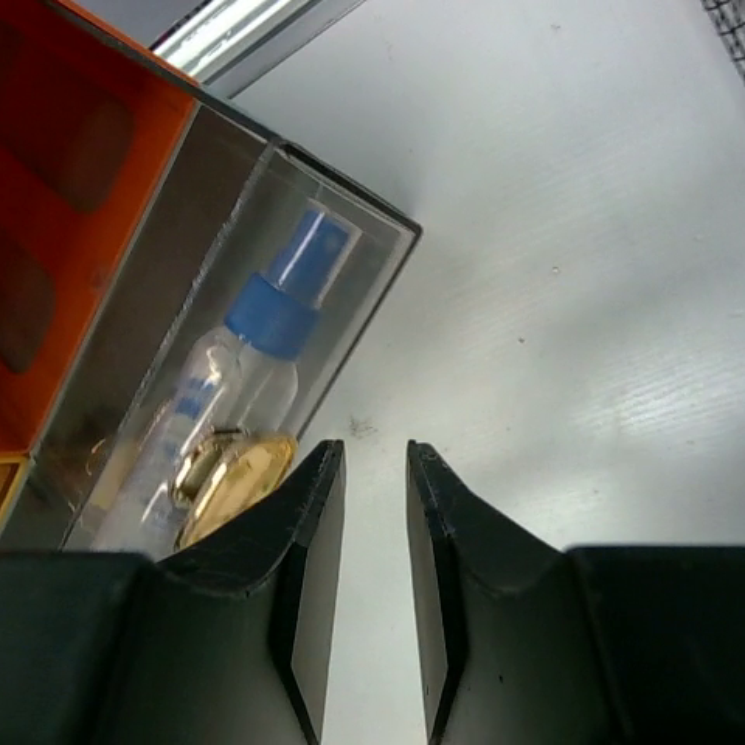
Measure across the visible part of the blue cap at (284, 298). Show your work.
Physical span ~ 3.7 cm
Endpoints: (255, 346), (333, 221)
Apparent span = sqrt((333 - 255)**2 + (346 - 221)**2) = 147 px
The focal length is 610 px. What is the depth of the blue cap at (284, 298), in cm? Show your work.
Distance from the camera = focal length * physical span / apparent span = 610 * 3.7 / 147 = 15.4 cm
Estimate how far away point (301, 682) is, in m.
0.098
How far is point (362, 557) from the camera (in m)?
0.352
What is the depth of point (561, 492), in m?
0.300
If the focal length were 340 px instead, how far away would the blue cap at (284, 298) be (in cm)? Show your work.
Distance from the camera = focal length * physical span / apparent span = 340 * 3.7 / 147 = 8.6 cm
